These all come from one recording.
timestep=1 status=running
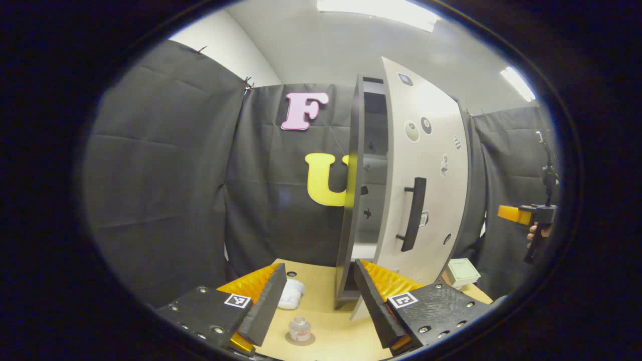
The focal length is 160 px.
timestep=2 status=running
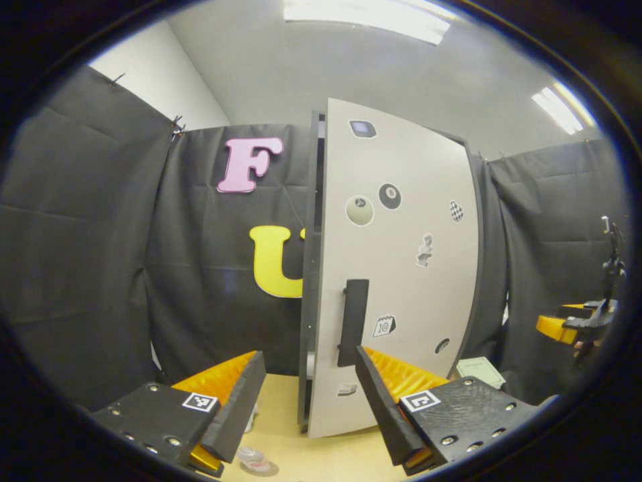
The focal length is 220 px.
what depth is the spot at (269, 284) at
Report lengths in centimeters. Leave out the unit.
82.6
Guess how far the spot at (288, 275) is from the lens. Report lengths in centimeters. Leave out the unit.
84.3
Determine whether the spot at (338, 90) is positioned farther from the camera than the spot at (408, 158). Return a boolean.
True
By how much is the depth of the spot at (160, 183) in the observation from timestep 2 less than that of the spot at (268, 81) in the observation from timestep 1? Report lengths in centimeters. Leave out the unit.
106.2
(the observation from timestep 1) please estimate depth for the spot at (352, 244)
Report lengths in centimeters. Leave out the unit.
42.9
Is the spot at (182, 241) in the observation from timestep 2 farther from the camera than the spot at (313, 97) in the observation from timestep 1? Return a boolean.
False
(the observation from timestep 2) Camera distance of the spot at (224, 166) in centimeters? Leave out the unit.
91.1
